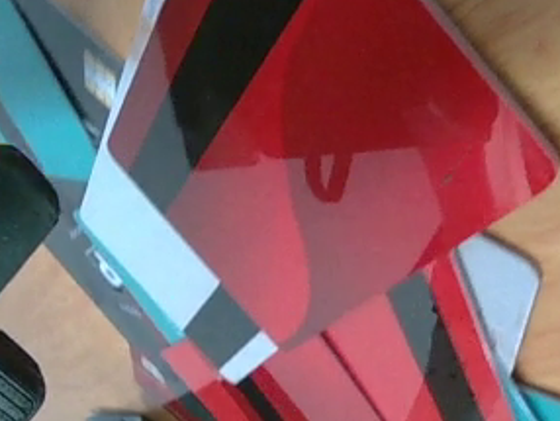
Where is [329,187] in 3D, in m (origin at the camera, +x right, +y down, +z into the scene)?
(0.008, -0.004, 0.120)

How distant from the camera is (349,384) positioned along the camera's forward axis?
0.499 ft

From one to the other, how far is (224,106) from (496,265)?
0.169 feet

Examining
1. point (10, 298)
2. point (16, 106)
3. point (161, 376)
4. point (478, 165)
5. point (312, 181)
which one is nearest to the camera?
point (478, 165)

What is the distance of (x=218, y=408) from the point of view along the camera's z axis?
0.216 meters

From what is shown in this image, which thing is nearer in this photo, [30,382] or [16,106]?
[30,382]

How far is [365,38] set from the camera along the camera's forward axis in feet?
0.318

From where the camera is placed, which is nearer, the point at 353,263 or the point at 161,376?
the point at 353,263

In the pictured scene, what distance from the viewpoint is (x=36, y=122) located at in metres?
0.190

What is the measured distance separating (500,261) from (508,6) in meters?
0.037

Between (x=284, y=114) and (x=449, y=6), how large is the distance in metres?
0.038

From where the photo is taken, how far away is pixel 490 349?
0.375ft

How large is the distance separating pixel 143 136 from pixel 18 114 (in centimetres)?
5.3

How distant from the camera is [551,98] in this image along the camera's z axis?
0.083 metres

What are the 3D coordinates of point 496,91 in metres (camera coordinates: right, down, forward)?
(0.025, -0.014, 0.086)

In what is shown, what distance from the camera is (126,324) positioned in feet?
0.791

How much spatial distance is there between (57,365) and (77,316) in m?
0.091

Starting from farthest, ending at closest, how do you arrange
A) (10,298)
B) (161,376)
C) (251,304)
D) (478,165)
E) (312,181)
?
1. (10,298)
2. (161,376)
3. (251,304)
4. (312,181)
5. (478,165)

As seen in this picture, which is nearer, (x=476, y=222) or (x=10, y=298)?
(x=476, y=222)

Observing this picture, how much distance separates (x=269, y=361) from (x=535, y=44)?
0.359 feet

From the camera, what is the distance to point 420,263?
11.5 cm

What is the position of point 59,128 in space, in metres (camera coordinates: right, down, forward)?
(-0.048, -0.018, 0.181)

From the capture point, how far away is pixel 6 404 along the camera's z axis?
0.104 metres
